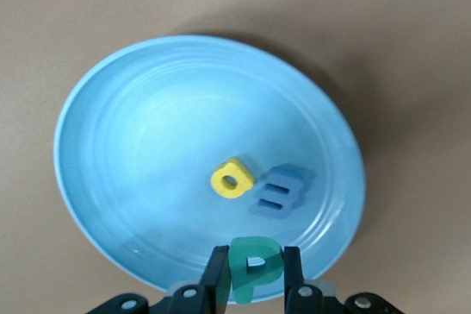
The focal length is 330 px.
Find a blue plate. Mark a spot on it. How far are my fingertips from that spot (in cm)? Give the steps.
Where the fingertips would meet: at (255, 265), depth: about 16.4 cm
Blue plate: at (173, 105), depth: about 20.9 cm
Forward = object depth - fingertip depth = 20.9 - 16.4 = 4.5 cm
Right of the fingertips: about -5.4 cm
Down from the fingertips: about -8.3 cm
Total distance = sqrt(forward^2 + right^2 + down^2) = sqrt(4.5^2 + (-5.4)^2 + (-8.3)^2) = 10.9 cm
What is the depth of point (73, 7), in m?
0.19
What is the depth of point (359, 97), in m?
0.20
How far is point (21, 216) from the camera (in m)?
0.26
